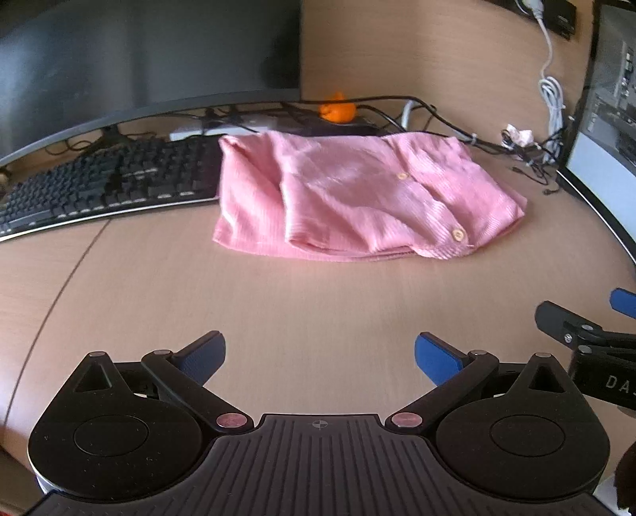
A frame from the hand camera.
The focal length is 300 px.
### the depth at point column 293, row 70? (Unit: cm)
About 31.5 cm.

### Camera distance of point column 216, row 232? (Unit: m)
0.275 m or so.

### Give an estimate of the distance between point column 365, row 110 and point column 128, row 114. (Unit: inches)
They're about 15.3 in apart.

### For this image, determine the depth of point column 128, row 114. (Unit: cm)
Maybe 33.5 cm.

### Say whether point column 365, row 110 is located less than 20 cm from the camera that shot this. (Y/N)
N

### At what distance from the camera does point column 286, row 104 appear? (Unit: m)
The camera is 0.456 m from point column 286, row 104.

